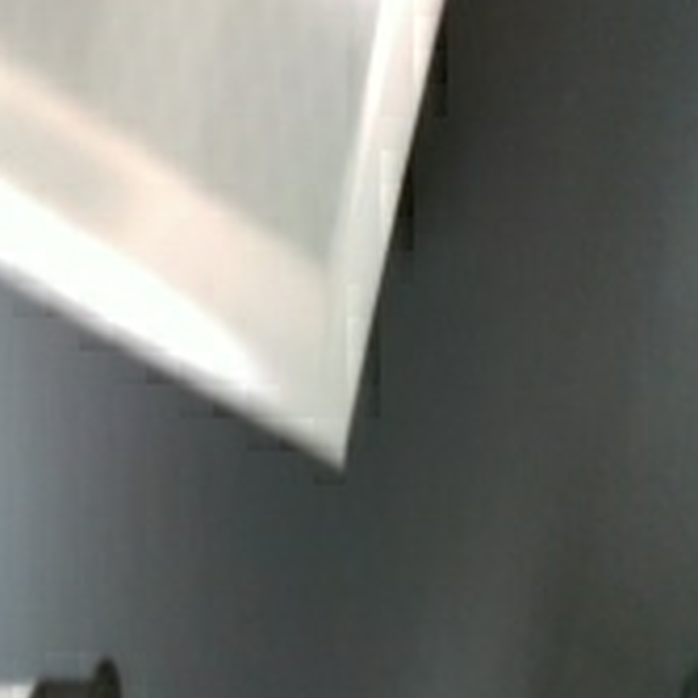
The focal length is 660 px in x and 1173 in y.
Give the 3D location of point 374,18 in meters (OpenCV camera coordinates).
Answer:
(0.005, -0.037, 0.131)

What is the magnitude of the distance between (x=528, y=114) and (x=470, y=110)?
0.040 feet

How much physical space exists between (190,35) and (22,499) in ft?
0.231

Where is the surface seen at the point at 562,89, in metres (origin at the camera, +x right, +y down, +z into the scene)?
(0.044, -0.030, 0.136)

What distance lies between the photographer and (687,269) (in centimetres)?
14.3

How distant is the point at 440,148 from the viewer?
13.7 centimetres

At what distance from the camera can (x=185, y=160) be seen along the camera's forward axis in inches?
5.33

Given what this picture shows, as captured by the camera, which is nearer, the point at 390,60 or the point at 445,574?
the point at 390,60

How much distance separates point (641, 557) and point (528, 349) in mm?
42

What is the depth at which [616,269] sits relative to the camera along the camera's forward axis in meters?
0.143

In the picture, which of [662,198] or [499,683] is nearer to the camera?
[662,198]

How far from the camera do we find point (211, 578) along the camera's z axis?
0.154 m

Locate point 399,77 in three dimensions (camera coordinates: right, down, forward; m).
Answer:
(0.010, -0.031, 0.133)

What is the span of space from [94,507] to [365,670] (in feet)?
0.220

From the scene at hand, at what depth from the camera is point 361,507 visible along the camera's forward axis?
0.499ft

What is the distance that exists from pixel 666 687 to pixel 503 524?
0.164 feet

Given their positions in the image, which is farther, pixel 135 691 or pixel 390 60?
pixel 135 691

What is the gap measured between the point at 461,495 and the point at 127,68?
8.8 centimetres

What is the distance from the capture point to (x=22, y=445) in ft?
0.481

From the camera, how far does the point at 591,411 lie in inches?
5.86

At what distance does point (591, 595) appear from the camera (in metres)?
0.158
